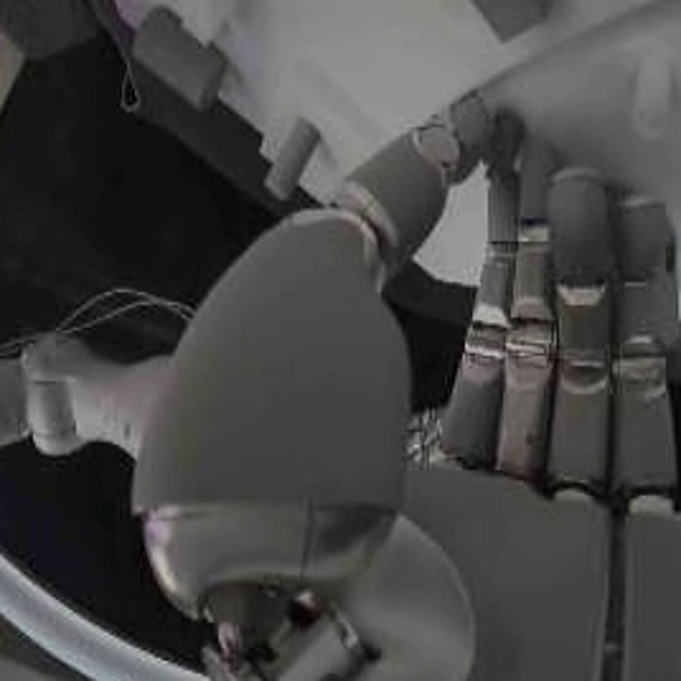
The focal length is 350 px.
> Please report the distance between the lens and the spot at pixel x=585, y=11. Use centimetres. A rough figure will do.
5 centimetres
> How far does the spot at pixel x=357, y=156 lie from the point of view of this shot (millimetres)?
177 millimetres
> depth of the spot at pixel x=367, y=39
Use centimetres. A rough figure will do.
11 centimetres
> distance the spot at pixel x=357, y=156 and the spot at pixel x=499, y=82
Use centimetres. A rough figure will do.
10 centimetres
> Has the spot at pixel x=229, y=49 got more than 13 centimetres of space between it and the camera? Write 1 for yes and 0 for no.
1
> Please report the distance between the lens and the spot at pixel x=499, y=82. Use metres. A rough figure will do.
0.09 metres
